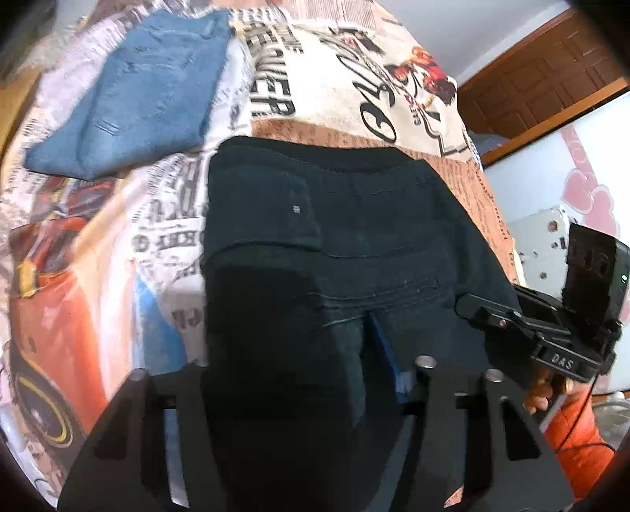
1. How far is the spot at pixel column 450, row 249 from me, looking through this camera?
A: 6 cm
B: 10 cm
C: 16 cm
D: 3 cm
C: 16 cm
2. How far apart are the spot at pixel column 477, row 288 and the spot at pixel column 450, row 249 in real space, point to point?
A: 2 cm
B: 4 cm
B: 4 cm
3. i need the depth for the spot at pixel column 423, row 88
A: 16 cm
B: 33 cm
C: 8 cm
B: 33 cm
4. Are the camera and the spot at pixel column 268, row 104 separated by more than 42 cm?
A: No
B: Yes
A: No
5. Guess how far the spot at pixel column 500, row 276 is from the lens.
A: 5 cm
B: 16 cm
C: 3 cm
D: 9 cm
B: 16 cm
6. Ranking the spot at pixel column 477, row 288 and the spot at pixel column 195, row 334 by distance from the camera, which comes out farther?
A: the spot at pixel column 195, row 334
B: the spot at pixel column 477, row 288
B: the spot at pixel column 477, row 288
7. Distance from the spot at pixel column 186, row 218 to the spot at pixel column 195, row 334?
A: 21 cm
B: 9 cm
B: 9 cm
